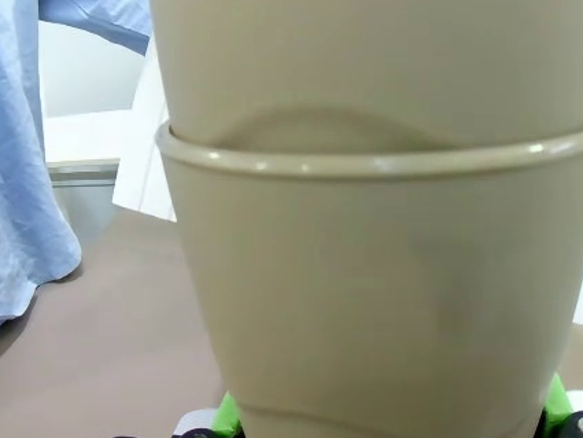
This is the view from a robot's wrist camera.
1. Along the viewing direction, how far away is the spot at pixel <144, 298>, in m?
0.495
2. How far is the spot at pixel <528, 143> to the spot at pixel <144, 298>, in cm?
48.2
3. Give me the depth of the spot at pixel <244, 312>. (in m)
0.077
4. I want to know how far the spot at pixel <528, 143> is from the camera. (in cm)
5.9
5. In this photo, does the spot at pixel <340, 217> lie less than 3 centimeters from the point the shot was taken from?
no
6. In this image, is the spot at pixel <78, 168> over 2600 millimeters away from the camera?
no
